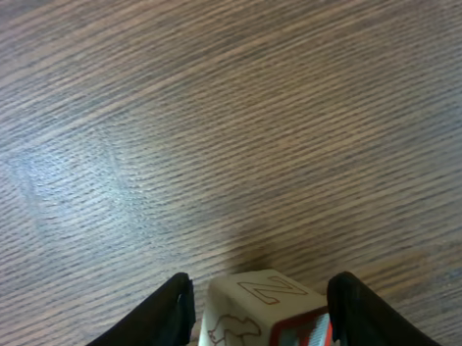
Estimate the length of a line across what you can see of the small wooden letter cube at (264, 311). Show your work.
Physical size ≈ 3.7 cm
Edge pixels: (205, 311), (327, 311)
Apparent size = 327 − 205 = 122 px
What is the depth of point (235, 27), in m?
0.12
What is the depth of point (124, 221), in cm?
12.4
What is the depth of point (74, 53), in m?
0.12
